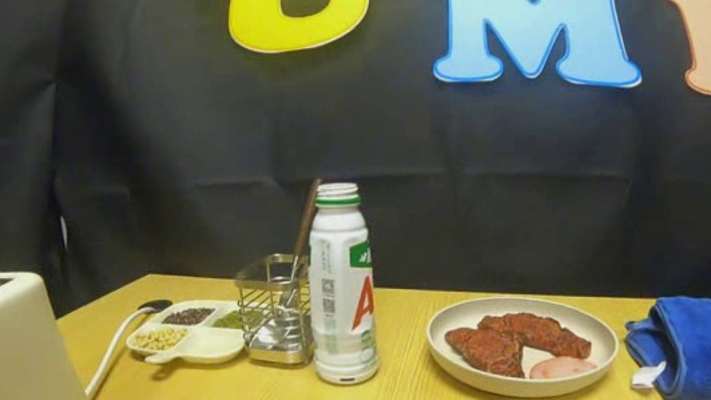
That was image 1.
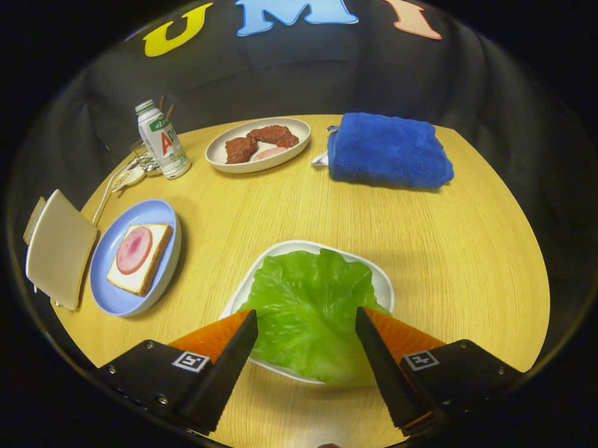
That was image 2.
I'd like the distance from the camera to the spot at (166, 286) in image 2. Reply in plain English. The depth is 18.8 cm.
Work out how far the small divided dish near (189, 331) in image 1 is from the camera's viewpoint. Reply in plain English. Depth: 49.0 cm.
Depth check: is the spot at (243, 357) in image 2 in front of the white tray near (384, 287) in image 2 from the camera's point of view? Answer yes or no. yes
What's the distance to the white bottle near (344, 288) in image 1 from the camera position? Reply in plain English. Looks like 37.6 cm.
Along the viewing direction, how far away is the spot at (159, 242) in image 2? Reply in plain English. About 22.3 cm.
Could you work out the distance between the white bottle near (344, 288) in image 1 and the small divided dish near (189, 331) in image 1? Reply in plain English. ~24.4 cm
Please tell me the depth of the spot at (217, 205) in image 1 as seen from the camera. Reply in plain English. 80.7 cm from the camera.
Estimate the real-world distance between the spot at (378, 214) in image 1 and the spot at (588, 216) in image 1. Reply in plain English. It comes to 36.3 cm.
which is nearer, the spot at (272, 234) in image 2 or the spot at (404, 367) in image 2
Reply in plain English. Pretty sure it's the spot at (404, 367) in image 2.
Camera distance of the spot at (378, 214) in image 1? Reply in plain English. Roughly 75.6 cm from the viewpoint.
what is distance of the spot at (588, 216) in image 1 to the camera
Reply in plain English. Close to 67.4 cm.
